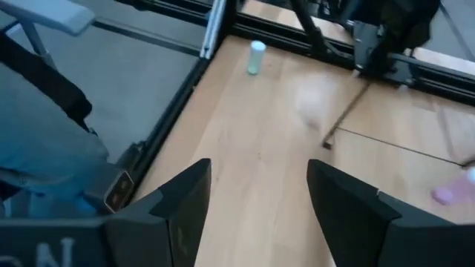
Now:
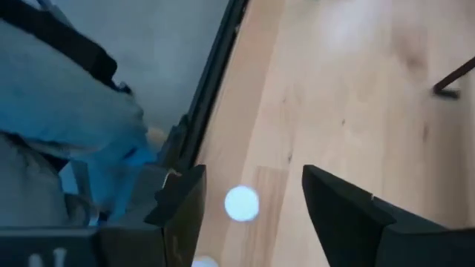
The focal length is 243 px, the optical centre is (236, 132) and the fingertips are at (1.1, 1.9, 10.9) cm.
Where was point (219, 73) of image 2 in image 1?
[176, 114]
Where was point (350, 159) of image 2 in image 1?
[260, 183]
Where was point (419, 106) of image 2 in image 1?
[312, 153]
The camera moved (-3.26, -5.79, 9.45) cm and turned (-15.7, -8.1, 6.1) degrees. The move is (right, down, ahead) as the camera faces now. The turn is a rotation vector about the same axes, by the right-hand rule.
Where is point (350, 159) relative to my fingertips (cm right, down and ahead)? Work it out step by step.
Match in image 1: (260, 183)
Lens distortion: small
With the camera's turn undone = (260, 183) rotated by (15.7, 8.1, -6.1) degrees = (297, 111)
Disparity in x = 297 - 350 = -53 px
Pixels from centre = 297 - 236 = 61 px
Depth = (focal length * move right - pixels from centre * move ahead) / disparity = (243 * (-3.26) - 61 * 9.45) / (-53) = (-792.18 - 576.45) / (-53) = -1368.63 / (-53) = 25.8 cm
Right of the camera: about 12.3 cm
Down from the camera: about 2.8 cm
Offset = (right, down, depth) - fingertips = (12.3, 2.8, 25.8) - (1.1, 1.9, 10.9) = (11.2, 0.9, 14.9) cm
Between the fingers? no
